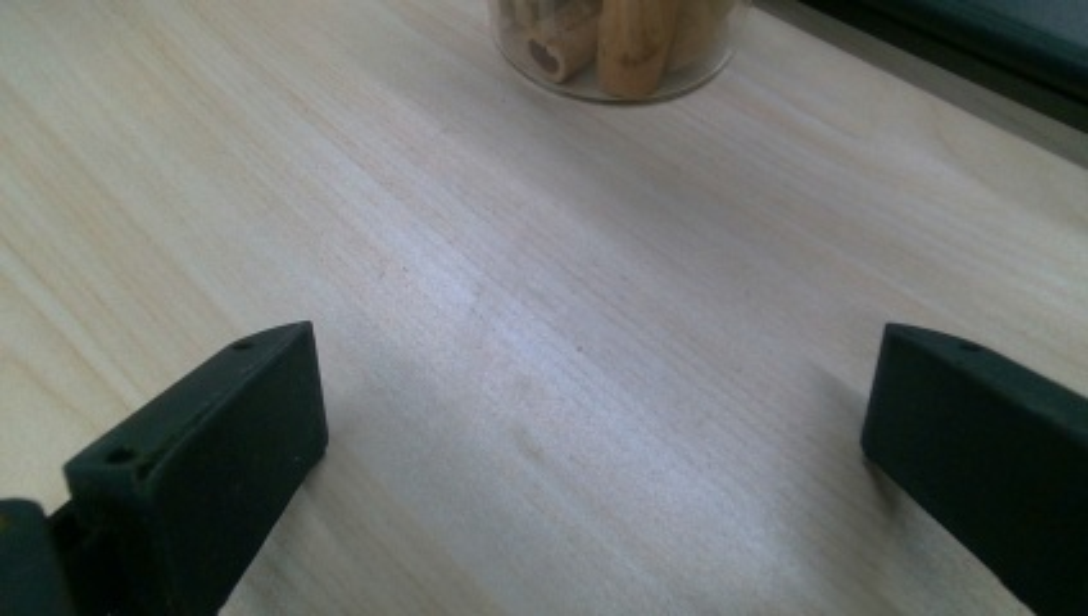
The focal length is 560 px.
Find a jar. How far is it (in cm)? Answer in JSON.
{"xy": [606, 50], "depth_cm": 12.1}
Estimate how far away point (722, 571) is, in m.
0.087
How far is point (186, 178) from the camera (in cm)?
12.3
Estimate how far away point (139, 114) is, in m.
0.132
